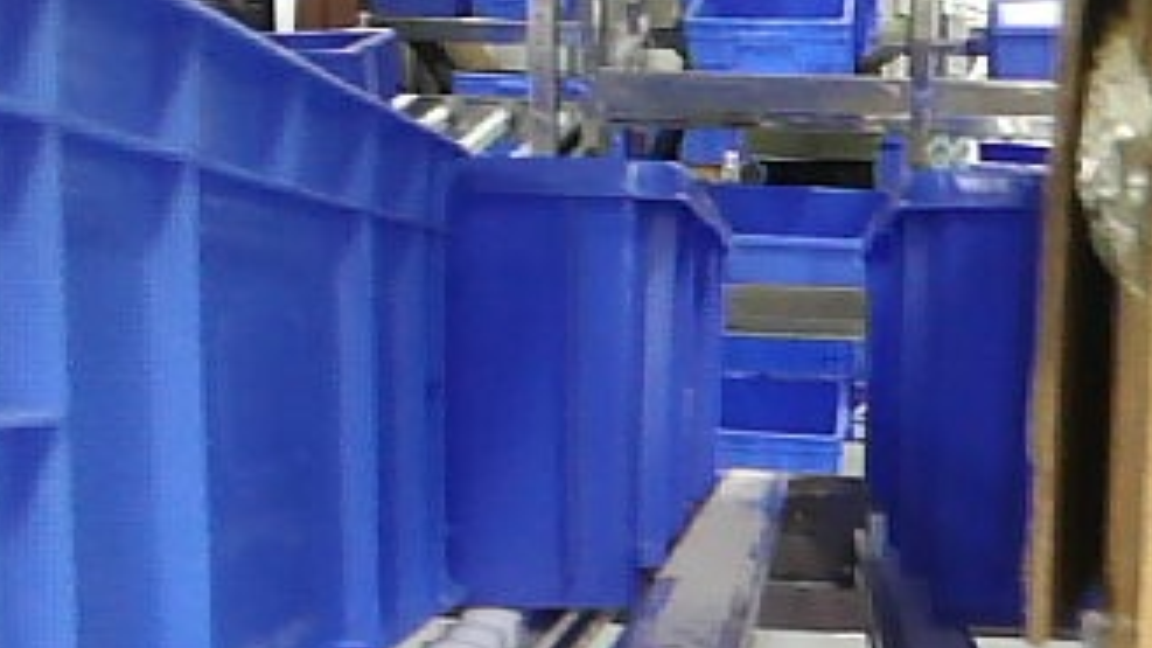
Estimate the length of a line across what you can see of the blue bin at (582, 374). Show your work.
True span ≈ 17.1 cm
Edge pixels: (574, 603), (590, 162)
Span in the image = √((590 − 574)² + (603 − 162)²) = 441 px
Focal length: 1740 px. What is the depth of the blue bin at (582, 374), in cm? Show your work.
Depth = focal length × true span / span in the image = 1740 × 17.1 / 441 = 67.5 cm
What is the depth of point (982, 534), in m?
0.768
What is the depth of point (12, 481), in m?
0.283
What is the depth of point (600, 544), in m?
0.685
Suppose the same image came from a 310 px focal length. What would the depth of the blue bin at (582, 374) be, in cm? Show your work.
Depth = focal length × true span / span in the image = 310 × 17.1 / 441 = 12.0 cm
